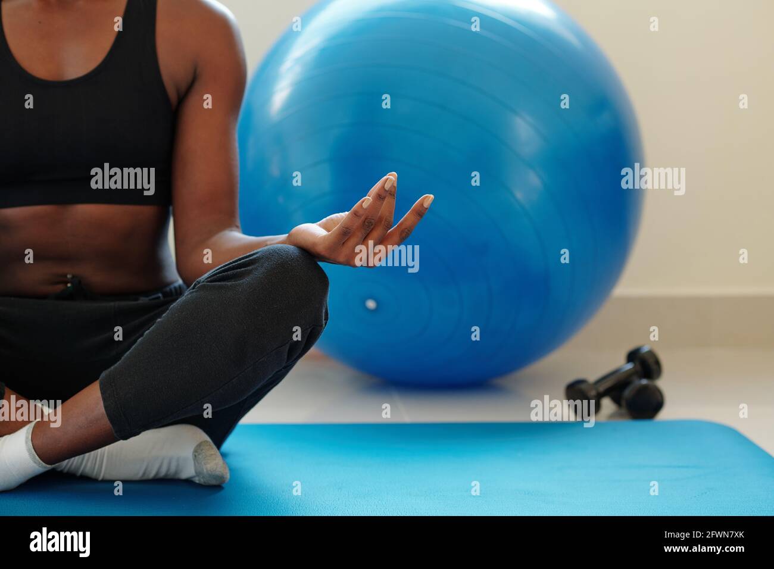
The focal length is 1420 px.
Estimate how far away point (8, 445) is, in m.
1.55
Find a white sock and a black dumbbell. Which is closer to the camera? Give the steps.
White sock: at (154, 457), depth ~ 163.7 cm
Black dumbbell: at (621, 384), depth ~ 215.1 cm
Depths: 163.7 < 215.1
Closer: white sock
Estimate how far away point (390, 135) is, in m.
1.92
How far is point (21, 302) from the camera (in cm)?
165.3
